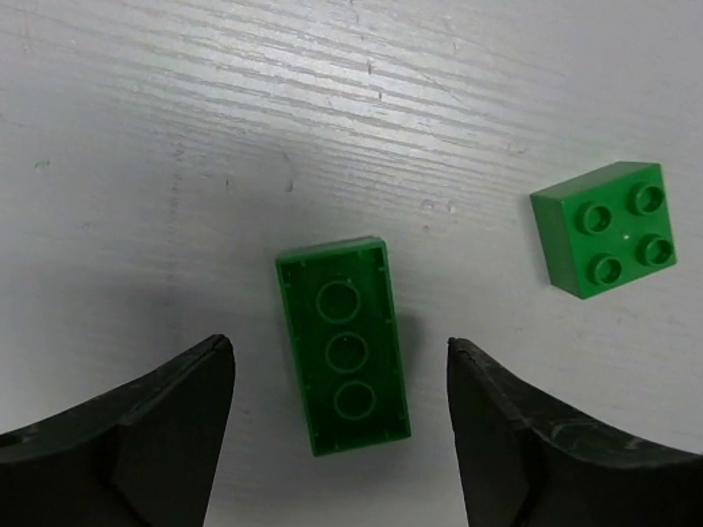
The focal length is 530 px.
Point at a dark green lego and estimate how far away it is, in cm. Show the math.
Pixel: (602, 219)
Edge pixels: (588, 173), (625, 282)
Size in pixels = sqrt((625 - 588)^2 + (282 - 173)^2) = 115 px
Real size ≈ 3.4 cm
Distance = focal length * real size / size in pixels = 530 * 3.4 / 115 = 15.7 cm
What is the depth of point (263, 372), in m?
0.169
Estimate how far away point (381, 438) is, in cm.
16.6
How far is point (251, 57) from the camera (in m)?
0.145
